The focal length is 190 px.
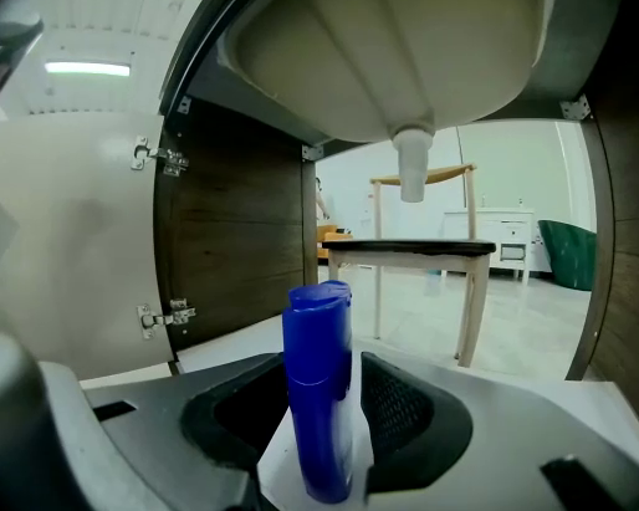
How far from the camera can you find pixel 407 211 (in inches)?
102.78

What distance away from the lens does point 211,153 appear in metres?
0.347

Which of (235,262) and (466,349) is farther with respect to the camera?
(235,262)

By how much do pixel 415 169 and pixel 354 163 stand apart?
3379 mm

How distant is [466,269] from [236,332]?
19.38 inches

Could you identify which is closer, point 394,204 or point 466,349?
point 466,349

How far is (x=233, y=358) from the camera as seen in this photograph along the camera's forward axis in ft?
0.986

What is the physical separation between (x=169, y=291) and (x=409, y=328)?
0.941m

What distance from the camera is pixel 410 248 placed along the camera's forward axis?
327mm

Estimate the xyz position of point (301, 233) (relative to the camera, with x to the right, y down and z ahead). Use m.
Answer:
(-0.055, -0.068, 0.566)

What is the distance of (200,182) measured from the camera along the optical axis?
0.336 m

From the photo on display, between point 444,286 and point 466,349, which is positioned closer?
point 466,349

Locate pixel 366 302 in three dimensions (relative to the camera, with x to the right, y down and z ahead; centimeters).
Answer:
(34.0, 34.5, 131.4)

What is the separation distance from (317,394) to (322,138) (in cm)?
61.9

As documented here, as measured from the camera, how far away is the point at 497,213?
144.9 cm

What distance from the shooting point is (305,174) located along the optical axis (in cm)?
57.0

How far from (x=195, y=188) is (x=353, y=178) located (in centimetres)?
324.4

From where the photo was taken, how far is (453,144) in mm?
2064

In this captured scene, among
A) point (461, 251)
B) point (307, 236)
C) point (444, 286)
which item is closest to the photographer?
point (461, 251)

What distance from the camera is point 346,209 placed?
3.355 meters

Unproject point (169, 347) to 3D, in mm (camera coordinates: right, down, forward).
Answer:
(-279, 165, 272)

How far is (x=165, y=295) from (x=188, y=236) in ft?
0.387

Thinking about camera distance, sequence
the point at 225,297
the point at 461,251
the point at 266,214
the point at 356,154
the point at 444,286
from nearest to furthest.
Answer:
the point at 461,251 < the point at 225,297 < the point at 266,214 < the point at 444,286 < the point at 356,154
